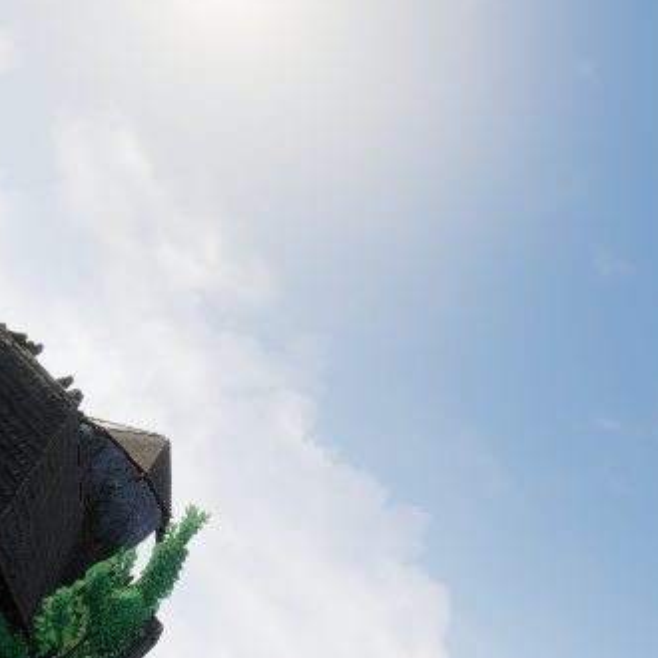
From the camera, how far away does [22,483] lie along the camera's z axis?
14.7 metres

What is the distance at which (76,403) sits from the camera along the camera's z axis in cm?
1727

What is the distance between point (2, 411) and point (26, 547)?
3.76 m

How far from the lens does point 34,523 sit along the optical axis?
17.4 meters

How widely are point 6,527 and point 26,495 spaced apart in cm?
81

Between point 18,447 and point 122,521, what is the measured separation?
12891 mm

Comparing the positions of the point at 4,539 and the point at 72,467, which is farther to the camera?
the point at 72,467

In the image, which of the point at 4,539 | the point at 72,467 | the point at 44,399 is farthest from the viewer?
the point at 72,467

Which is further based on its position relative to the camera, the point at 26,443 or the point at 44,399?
the point at 44,399

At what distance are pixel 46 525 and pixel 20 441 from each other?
14.6 ft

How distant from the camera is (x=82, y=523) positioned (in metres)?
25.3

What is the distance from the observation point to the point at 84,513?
26469 mm

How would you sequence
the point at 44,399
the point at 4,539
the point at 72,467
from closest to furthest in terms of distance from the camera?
1. the point at 4,539
2. the point at 44,399
3. the point at 72,467

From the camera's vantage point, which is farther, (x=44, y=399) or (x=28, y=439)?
(x=44, y=399)

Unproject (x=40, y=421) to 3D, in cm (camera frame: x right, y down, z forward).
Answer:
(-640, 199, 1627)

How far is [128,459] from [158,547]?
1107 centimetres

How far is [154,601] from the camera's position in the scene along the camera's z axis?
1657 cm

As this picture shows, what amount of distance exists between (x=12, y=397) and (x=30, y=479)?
2.10 meters

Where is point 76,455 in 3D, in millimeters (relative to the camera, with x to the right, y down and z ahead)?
(-6780, 3378, 19717)

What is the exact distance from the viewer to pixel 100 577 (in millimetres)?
16126

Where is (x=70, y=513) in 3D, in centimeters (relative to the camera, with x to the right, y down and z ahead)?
(-771, 556, 2212)

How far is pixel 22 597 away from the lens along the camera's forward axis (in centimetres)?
1912

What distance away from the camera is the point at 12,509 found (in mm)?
14782
